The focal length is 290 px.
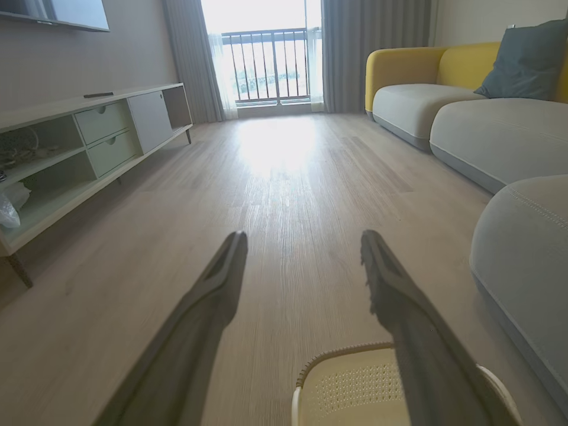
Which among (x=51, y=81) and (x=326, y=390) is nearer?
(x=326, y=390)

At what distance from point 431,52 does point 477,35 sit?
1.338 feet

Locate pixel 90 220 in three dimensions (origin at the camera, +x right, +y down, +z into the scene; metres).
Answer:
(-0.892, 0.033, 1.420)

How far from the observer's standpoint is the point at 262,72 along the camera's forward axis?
3.268 metres

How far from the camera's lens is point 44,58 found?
1449 mm

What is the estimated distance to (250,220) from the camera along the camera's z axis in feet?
4.095

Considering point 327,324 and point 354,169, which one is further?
point 354,169

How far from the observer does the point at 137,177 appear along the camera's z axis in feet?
6.220

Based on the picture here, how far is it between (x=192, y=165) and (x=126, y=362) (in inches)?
57.69

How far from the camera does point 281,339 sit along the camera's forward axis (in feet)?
2.340

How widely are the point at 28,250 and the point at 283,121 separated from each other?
2.369 metres

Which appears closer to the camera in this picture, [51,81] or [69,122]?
[69,122]

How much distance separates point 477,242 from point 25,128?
5.080 ft

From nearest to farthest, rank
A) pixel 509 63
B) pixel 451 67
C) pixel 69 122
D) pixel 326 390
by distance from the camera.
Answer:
pixel 326 390 < pixel 69 122 < pixel 509 63 < pixel 451 67

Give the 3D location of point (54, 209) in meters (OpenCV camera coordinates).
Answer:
(-0.822, -0.012, 1.099)

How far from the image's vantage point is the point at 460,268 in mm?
849

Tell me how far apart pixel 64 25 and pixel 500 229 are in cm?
209.8

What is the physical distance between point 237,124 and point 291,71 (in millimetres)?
903

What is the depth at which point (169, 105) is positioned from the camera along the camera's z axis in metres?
2.078

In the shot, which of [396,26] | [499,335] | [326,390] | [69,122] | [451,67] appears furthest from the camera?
[396,26]

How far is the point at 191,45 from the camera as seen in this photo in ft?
9.671

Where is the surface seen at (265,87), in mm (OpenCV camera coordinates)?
(-209, -1455, 3344)

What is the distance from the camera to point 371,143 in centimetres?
210.3
